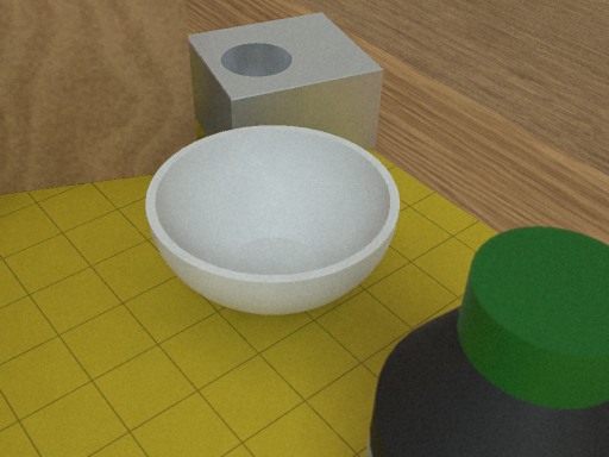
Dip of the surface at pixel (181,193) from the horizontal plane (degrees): 70 degrees
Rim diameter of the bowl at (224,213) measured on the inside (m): 0.084 m
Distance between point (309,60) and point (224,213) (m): 0.087 m
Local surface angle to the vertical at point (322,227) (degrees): 49 degrees
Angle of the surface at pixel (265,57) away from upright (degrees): 0 degrees
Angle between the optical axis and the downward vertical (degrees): 49 degrees
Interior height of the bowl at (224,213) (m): 0.037 m
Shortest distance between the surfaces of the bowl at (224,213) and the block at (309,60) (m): 0.017 m
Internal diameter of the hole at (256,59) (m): 0.032 m
